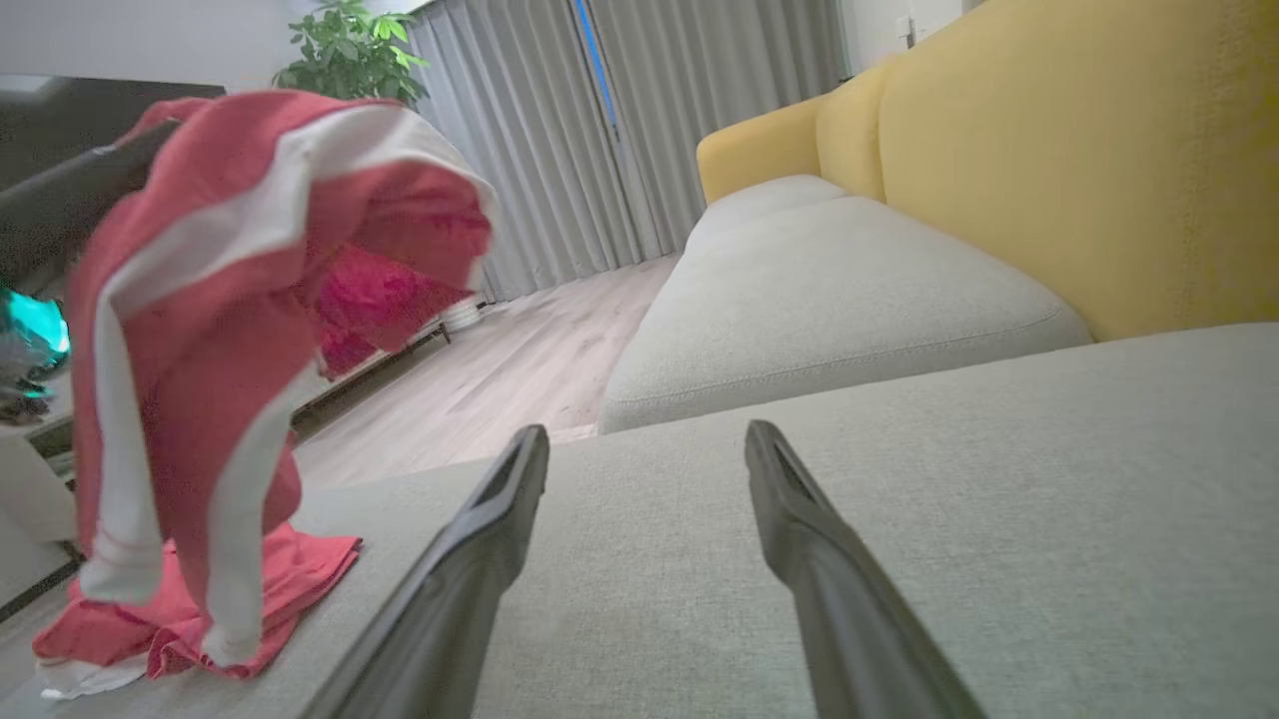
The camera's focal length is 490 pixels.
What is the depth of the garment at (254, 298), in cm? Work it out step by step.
True size ≈ 18.1 cm
Edges: (98, 600), (357, 102)
Size in pixels = sqrt((357 - 98)^2 + (600 - 102)^2) = 561 px
Depth = focal length * true size / size in pixels = 490 * 18.1 / 561 = 15.8 cm
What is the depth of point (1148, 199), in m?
0.414
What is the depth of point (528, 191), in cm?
357.8
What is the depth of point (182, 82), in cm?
210.0
